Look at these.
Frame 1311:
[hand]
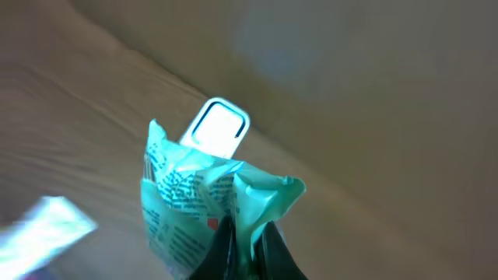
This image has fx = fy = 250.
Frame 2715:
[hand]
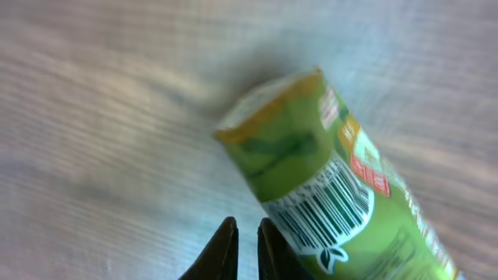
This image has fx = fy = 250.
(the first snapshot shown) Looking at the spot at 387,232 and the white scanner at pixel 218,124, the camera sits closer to the white scanner at pixel 218,124.
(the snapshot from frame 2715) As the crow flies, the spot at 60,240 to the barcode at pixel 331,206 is 16 cm.
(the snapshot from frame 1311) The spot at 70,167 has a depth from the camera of 41 cm.
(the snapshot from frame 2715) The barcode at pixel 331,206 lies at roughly 8 cm from the camera.
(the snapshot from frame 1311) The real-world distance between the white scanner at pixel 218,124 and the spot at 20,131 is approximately 33 cm.
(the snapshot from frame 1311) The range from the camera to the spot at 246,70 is 48 cm.
